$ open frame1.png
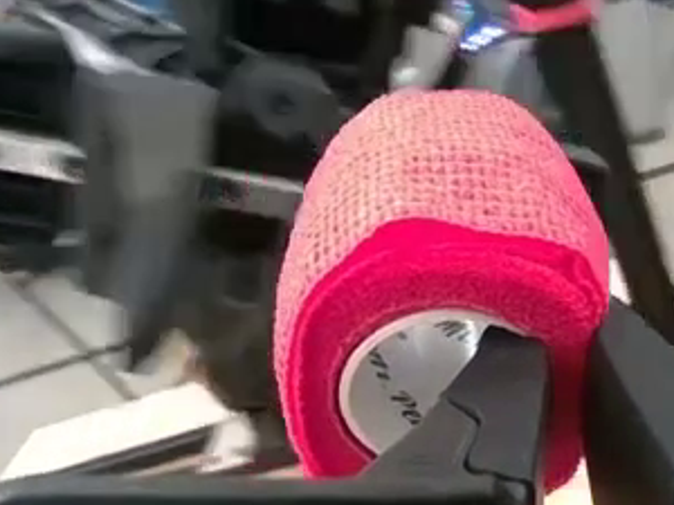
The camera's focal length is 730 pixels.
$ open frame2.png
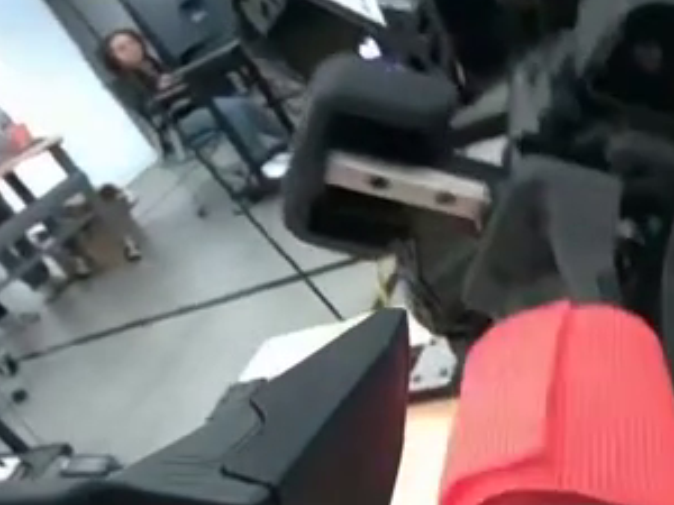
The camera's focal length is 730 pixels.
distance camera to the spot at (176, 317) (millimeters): 4046
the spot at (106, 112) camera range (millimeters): 5627
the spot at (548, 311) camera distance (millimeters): 163
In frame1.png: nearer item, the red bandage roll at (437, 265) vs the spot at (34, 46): red bandage roll at (437, 265)
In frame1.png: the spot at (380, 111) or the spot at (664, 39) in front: spot at (380, 111)
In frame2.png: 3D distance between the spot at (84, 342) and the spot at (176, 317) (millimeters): 777
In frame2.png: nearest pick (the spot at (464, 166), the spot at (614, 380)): spot at (614, 380)
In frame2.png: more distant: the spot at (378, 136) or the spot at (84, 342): spot at (84, 342)
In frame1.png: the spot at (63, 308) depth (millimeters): 4065
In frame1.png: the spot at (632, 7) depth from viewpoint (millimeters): 2804
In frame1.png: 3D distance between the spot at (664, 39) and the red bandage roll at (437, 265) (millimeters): 3494
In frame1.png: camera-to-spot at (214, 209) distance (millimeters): 204
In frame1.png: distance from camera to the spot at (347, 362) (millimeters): 100
